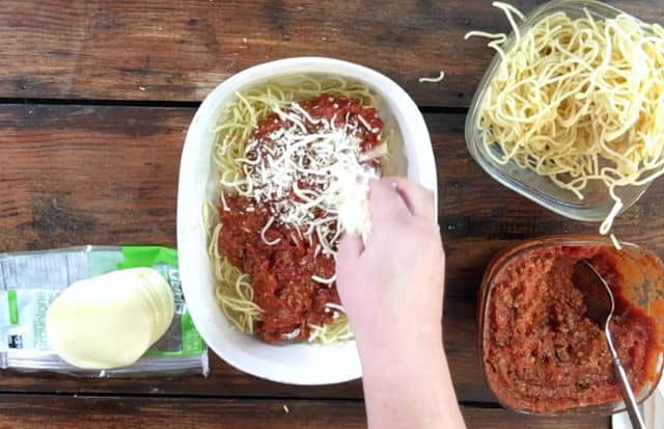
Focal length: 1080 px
what depth is the red sauce in glass dish at column 560, row 333 at
Answer in a sentence.
The camera is 106.7 cm from the red sauce in glass dish at column 560, row 333.

I need the width of the red sauce in glass dish at column 560, row 333. Tell me briefly.
Roughly 18.3 cm.

